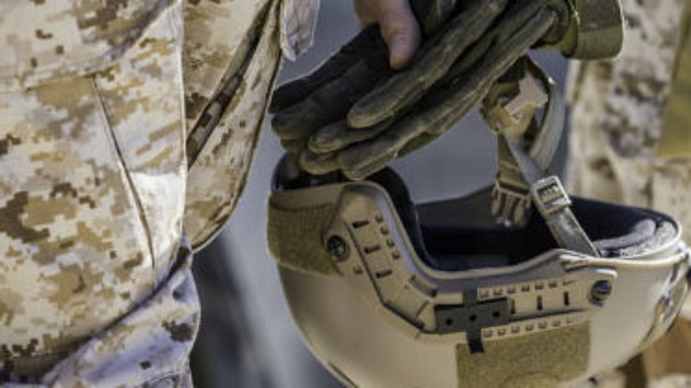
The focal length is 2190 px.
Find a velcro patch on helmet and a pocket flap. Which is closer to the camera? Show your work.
Velcro patch on helmet: at (524, 368), depth ≈ 151.1 cm
Pocket flap: at (17, 19), depth ≈ 124.6 cm
Comparison: 124.6 < 151.1
Answer: pocket flap
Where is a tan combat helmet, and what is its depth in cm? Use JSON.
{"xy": [472, 290], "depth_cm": 148.8}
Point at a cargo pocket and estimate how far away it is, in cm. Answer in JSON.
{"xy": [32, 142], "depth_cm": 125.2}
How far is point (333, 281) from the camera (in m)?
1.522
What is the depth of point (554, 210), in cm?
151.5
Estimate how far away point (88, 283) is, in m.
1.271
